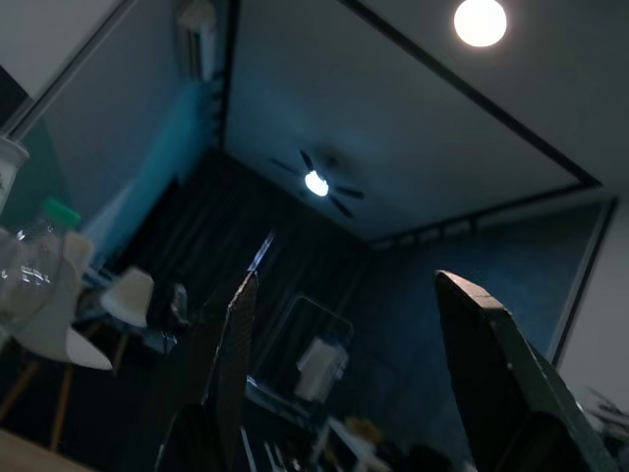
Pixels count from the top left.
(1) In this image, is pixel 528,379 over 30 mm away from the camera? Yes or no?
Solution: Yes
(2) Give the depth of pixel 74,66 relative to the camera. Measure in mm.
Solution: 1115
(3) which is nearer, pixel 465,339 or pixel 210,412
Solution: pixel 210,412
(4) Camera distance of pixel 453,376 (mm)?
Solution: 92
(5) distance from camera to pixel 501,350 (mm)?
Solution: 72
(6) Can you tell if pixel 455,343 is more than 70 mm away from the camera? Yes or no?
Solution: Yes
